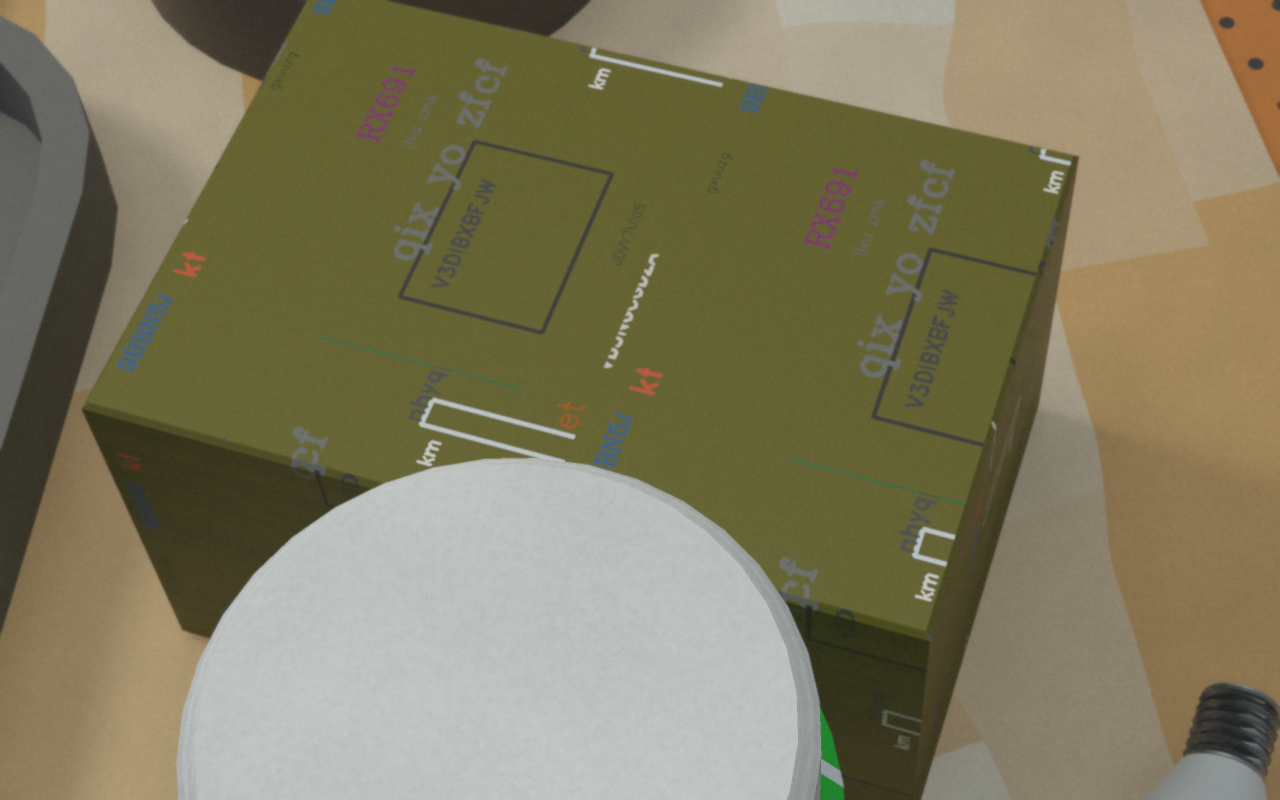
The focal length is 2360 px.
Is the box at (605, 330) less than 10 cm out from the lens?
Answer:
no
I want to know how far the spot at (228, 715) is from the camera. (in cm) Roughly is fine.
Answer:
around 21 cm
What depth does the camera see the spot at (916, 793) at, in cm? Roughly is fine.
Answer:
around 33 cm
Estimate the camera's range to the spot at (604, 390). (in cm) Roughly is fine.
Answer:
around 31 cm
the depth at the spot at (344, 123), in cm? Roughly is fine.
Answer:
around 34 cm
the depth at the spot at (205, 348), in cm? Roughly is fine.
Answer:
around 31 cm
